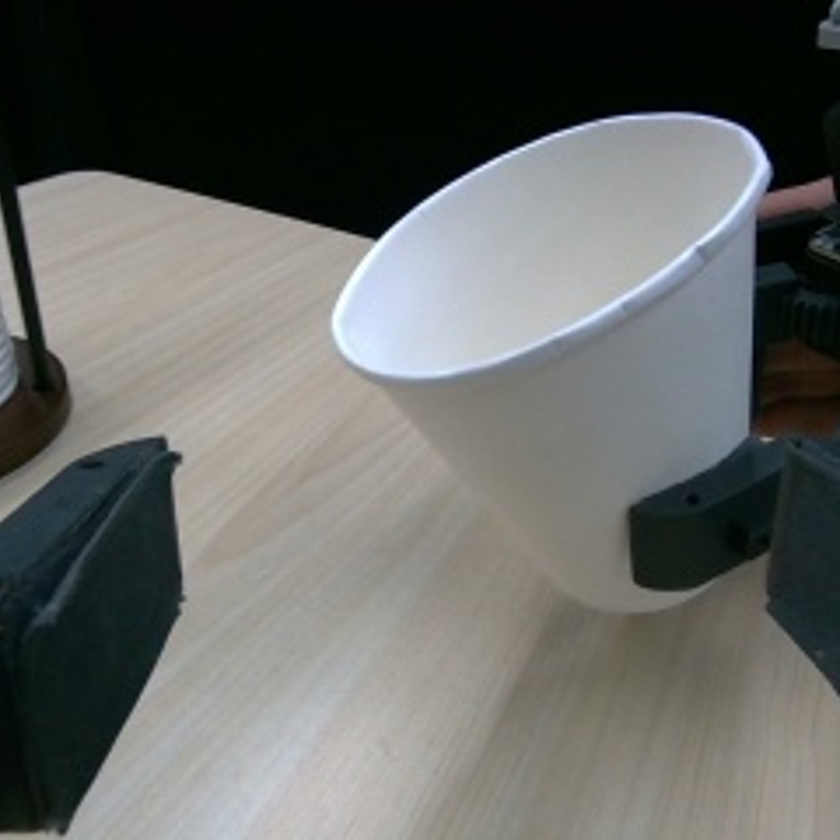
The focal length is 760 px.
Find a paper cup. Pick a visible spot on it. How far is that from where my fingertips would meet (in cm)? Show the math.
Where the fingertips would meet: pixel (485, 464), depth ≈ 11.2 cm
Paper cup: pixel (544, 309), depth ≈ 18.1 cm
Forward = object depth - fingertip depth = 18.1 - 11.2 = 6.9 cm
Right of the fingertips ≈ 2.0 cm
Down from the fingertips ≈ -3.3 cm
Total distance = √(forward² + right² + down²) = √(6.9² + 2.0² + (-3.3)²) = 7.9 cm
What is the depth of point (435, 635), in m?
0.22
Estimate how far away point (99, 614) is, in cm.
7.2
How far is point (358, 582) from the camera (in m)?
0.24
